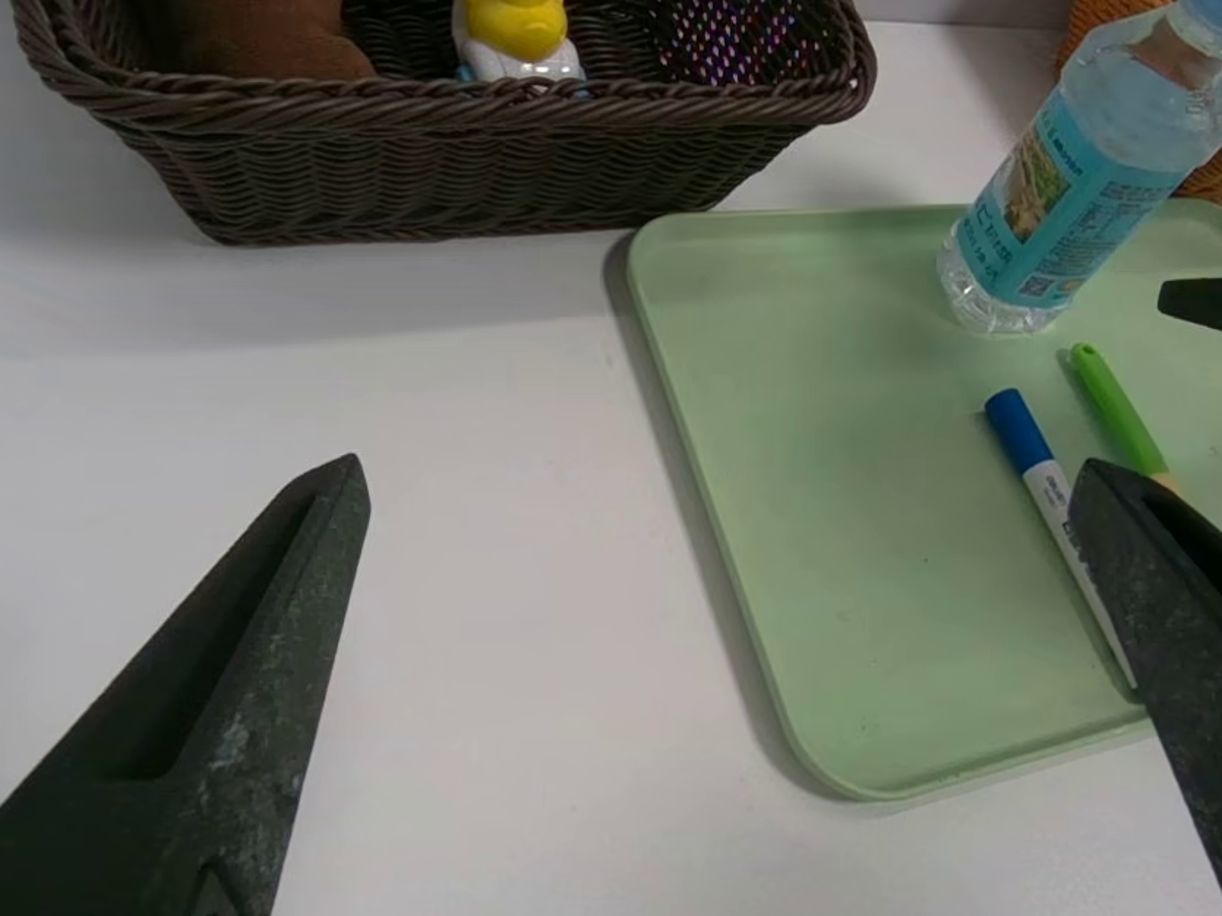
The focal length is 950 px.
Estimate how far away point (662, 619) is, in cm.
34.8
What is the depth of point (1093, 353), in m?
0.45
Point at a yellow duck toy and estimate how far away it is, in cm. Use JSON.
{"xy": [505, 35], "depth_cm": 39.3}
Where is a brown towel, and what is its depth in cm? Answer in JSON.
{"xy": [226, 50], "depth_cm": 33.9}
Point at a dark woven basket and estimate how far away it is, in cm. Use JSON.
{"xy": [401, 155], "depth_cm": 33.7}
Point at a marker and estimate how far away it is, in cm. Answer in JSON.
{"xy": [1013, 423], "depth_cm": 41.3}
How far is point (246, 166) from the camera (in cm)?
32.8
